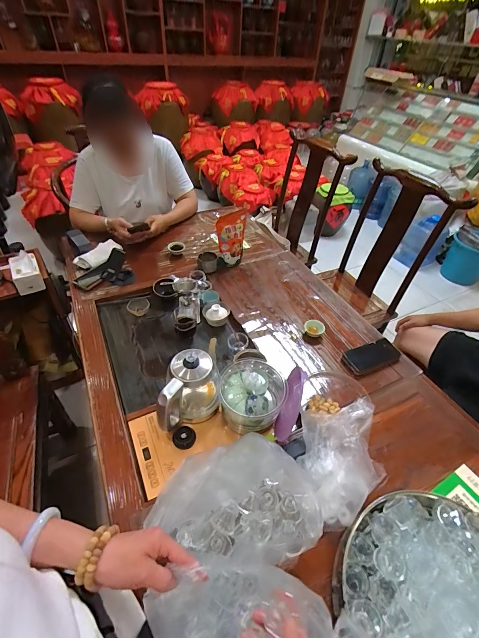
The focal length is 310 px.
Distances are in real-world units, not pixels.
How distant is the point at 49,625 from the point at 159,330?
77.4 centimetres

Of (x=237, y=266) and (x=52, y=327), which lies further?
(x=52, y=327)

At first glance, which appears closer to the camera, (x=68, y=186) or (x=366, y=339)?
(x=366, y=339)

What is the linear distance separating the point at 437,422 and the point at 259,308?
57.0 cm

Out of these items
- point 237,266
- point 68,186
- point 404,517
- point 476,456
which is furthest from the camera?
point 68,186

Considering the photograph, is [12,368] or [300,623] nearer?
[300,623]

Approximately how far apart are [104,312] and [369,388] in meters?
0.85

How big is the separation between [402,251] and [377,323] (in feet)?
4.32

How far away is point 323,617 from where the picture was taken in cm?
39.1

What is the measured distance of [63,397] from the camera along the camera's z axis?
4.928 feet

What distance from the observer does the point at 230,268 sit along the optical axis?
118.7 cm

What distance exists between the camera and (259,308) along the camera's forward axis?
3.351 feet

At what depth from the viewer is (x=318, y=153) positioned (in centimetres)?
155.3

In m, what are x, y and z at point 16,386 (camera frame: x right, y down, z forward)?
(-0.764, 0.232, 1.065)

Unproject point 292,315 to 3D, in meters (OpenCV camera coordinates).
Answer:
(0.170, -0.011, 1.003)

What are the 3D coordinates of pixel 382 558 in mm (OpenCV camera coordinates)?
(231, 387, 501)

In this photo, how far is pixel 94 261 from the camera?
43.84 inches

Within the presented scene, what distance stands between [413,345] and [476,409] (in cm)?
35.6

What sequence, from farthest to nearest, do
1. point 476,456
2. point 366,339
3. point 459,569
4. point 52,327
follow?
point 52,327 > point 366,339 > point 476,456 > point 459,569

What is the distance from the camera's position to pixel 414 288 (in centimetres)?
215.2

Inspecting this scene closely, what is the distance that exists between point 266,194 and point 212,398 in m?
2.09

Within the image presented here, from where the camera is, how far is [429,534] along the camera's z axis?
52.1 centimetres

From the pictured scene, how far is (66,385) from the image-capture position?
4.918ft
